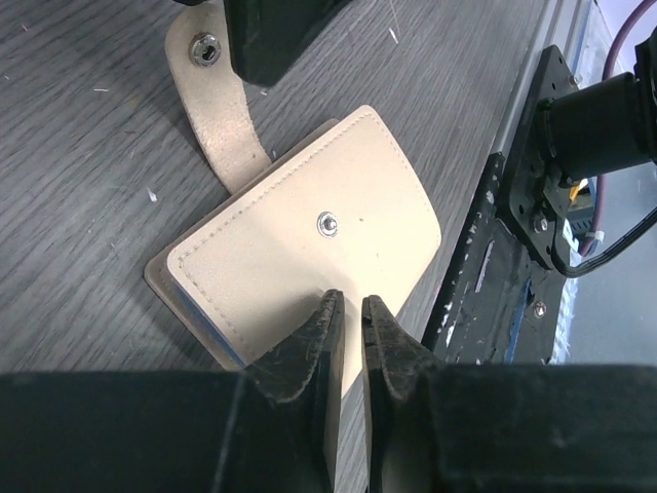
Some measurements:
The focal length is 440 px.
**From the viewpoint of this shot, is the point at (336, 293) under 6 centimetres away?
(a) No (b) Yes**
(a) No

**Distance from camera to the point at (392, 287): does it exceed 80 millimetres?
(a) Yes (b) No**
(a) Yes

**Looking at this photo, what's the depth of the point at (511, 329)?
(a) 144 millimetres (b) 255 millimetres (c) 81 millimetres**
(b) 255 millimetres

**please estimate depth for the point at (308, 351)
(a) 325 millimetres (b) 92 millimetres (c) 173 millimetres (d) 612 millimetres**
(b) 92 millimetres

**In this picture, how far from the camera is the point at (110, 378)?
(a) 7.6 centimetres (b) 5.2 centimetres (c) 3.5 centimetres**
(c) 3.5 centimetres

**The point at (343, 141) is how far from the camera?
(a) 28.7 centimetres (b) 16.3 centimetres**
(b) 16.3 centimetres

